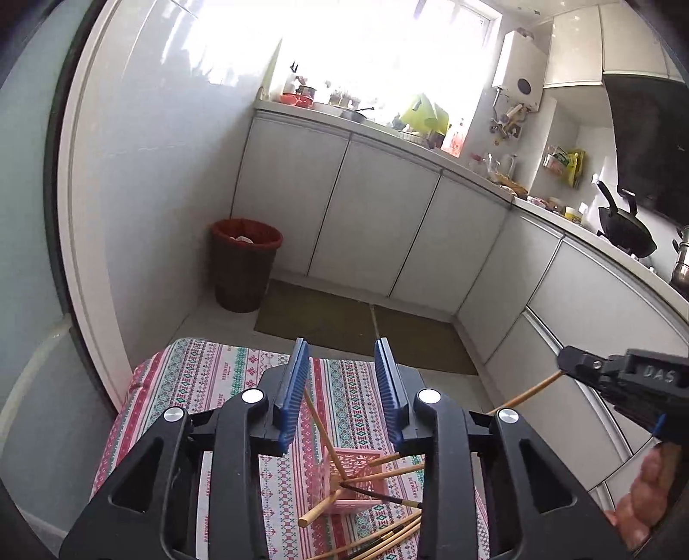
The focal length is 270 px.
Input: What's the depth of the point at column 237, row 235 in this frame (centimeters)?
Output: 98.7 cm
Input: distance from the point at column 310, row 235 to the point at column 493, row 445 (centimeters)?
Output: 109.3 cm
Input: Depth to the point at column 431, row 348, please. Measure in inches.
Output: 45.4 in
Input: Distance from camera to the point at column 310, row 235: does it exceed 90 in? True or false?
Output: false
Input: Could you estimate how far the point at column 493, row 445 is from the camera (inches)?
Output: 2.4 in
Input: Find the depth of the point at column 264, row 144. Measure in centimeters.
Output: 91.4 cm
